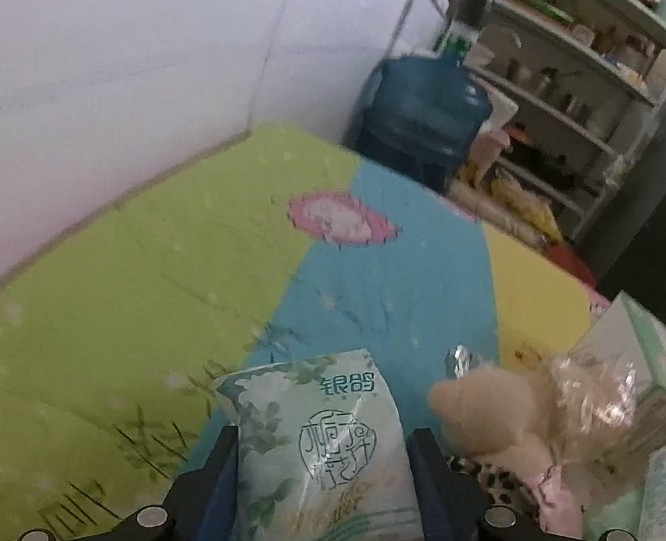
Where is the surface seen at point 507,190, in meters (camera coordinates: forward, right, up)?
(1.336, 0.601, 0.290)

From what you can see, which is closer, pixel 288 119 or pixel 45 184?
pixel 45 184

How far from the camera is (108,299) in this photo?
0.551 feet

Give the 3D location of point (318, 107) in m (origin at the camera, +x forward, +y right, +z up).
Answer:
(0.600, -0.021, 0.250)

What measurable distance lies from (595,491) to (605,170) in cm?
188.6

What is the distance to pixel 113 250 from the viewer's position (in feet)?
0.64

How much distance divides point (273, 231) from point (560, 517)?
0.21 metres

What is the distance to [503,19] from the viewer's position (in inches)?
66.21

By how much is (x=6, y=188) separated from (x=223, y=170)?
16.3 cm

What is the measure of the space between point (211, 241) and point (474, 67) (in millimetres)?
1850

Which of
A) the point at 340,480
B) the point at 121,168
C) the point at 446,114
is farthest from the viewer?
the point at 446,114

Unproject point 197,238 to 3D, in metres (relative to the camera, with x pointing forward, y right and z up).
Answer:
(0.222, -0.075, 0.019)

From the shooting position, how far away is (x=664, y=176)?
142.4 centimetres

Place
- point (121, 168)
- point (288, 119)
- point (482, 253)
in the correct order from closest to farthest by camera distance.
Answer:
point (121, 168) < point (482, 253) < point (288, 119)

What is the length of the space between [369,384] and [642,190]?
2.15 metres

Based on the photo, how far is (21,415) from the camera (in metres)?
0.11

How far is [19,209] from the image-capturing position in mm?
166

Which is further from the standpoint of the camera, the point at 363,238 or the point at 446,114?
the point at 446,114

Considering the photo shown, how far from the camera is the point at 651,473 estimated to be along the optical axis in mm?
123

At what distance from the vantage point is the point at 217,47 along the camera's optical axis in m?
0.28

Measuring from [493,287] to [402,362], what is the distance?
5.11 inches

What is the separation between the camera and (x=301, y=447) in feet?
0.32

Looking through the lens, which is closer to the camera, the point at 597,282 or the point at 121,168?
the point at 121,168
